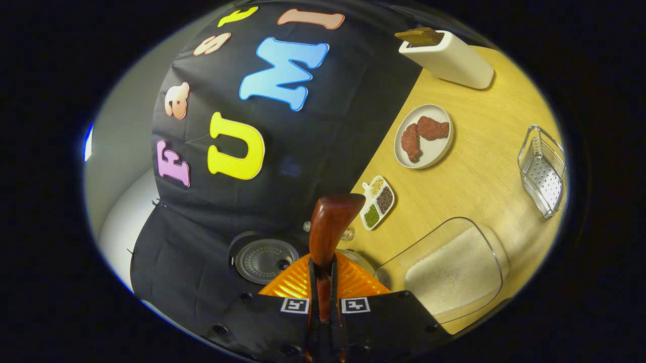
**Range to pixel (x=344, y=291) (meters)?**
Estimated at 0.078 m.

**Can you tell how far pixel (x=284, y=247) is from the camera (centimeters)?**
The camera is 42.2 cm from pixel (x=284, y=247).

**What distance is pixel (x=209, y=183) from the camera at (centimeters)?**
The depth is 70.8 cm.

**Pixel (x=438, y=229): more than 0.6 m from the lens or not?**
no

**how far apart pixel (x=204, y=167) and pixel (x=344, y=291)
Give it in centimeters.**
That's roughly 88.2 cm.

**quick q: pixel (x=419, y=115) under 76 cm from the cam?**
yes

